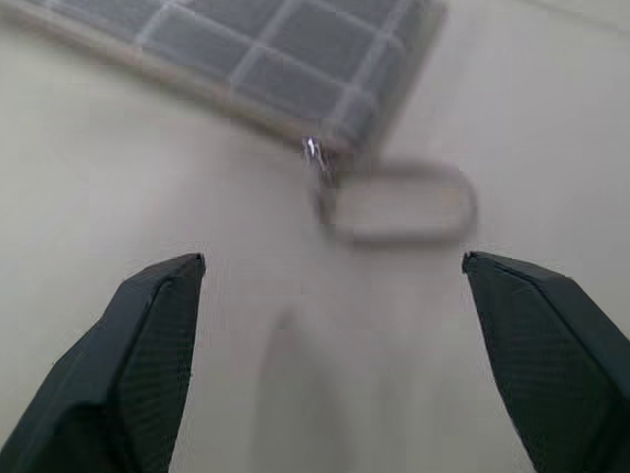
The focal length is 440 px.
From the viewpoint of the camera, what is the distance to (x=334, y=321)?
0.127m

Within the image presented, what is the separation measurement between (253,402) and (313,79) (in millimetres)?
109

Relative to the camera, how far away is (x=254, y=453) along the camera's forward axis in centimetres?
10.6

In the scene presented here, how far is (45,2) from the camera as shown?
0.153 meters

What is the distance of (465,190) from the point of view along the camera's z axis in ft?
0.504

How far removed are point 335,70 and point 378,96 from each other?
0.062 ft

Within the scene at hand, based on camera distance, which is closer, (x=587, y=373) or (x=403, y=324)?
(x=587, y=373)

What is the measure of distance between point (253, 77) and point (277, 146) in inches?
0.97

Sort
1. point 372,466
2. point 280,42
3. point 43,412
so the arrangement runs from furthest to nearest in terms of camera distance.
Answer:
point 280,42, point 372,466, point 43,412

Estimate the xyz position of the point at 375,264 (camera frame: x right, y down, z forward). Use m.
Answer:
(0.018, 0.009, 0.136)

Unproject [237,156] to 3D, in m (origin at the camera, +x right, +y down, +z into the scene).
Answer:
(-0.027, -0.028, 0.152)

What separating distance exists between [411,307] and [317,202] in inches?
1.79

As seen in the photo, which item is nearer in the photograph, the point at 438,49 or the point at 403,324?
the point at 403,324

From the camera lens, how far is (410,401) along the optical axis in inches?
4.57

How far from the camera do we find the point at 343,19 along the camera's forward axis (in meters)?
0.171

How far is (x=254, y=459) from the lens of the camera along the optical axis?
0.345 ft

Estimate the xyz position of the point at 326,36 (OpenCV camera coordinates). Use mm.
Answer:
(4, -76, 165)

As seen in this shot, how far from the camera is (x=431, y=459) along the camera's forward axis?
0.108 metres

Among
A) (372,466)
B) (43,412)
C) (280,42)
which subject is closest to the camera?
(43,412)

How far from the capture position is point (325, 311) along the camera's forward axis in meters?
0.128

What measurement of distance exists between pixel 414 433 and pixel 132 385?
3.11 inches

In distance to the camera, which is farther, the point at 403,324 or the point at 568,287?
the point at 403,324

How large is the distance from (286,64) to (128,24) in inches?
2.30
